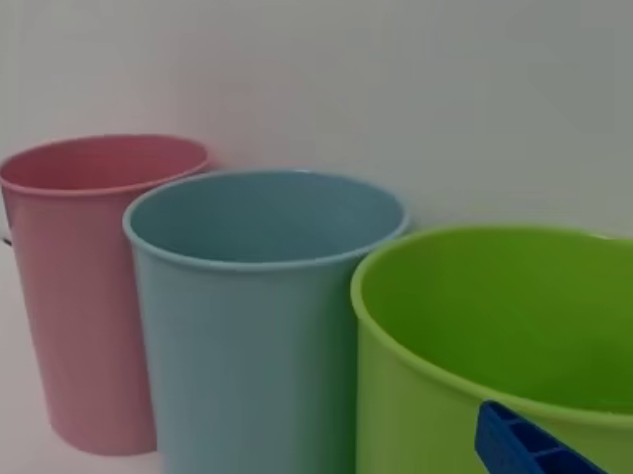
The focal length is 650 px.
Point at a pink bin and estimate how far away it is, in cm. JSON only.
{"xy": [71, 251], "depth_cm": 43.7}
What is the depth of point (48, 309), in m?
0.470
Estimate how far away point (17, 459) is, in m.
0.508
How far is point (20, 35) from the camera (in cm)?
71.2
